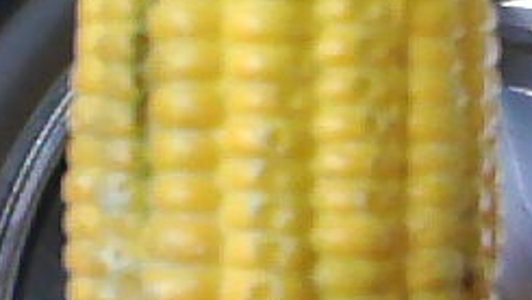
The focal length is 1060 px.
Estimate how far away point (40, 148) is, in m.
0.21
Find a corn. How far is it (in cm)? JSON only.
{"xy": [283, 179], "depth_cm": 8.8}
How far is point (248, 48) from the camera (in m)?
0.09
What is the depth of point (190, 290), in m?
0.09
